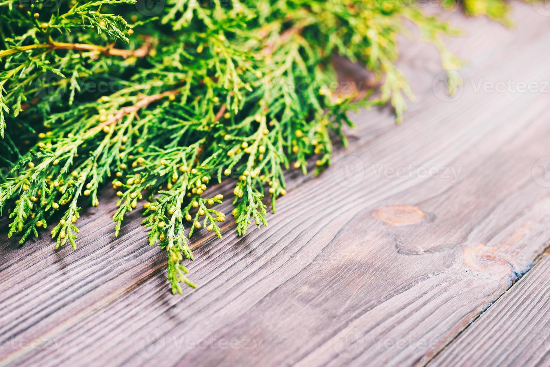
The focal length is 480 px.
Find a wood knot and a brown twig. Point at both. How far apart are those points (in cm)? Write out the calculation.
Wood knot: at (486, 261), depth ≈ 21.8 cm
Brown twig: at (135, 108), depth ≈ 23.3 cm
Offset across the image ≈ 17.9 cm
Depth offset = 23.3 - 21.8 = 1.5 cm
Distance = √(offset across the image² + depth offset²) = √(17.9² + 1.5²) = 18.0 cm
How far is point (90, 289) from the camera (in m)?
0.198
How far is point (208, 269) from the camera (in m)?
0.208
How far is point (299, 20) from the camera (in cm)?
28.9
